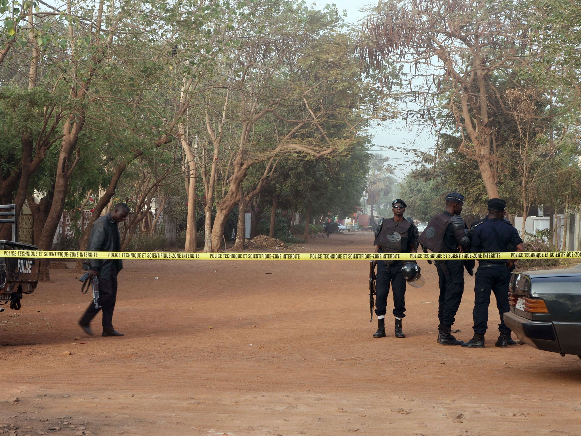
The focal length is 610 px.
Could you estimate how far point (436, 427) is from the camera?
164 inches

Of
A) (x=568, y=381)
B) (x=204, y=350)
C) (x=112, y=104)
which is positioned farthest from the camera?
(x=112, y=104)

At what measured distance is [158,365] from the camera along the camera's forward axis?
6.30 meters

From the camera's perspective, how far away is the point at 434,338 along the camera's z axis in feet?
27.1

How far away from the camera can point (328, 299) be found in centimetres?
1367

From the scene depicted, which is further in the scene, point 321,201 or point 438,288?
point 321,201

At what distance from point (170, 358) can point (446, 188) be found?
28.8 metres

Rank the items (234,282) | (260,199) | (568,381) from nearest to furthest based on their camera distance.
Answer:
(568,381)
(234,282)
(260,199)

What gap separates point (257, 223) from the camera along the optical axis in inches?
1665

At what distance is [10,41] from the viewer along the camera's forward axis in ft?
35.3

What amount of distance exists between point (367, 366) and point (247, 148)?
23136 millimetres

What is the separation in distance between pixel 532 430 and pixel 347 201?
52412 millimetres

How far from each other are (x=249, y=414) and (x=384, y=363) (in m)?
2.51

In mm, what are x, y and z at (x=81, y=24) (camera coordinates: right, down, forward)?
(-3918, -3625, 11469)

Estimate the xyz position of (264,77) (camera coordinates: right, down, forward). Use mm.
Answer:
(-1135, -6227, 27000)

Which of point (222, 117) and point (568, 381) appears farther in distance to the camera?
point (222, 117)

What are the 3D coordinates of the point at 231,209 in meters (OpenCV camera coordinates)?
(-2.84, -0.43, 29.17)

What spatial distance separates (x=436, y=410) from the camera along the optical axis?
4.60 metres

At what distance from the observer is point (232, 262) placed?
26250 mm

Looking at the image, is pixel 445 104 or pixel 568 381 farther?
pixel 445 104

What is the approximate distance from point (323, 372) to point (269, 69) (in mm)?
22506

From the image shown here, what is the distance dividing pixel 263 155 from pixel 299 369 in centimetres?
2204

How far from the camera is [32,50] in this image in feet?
47.4
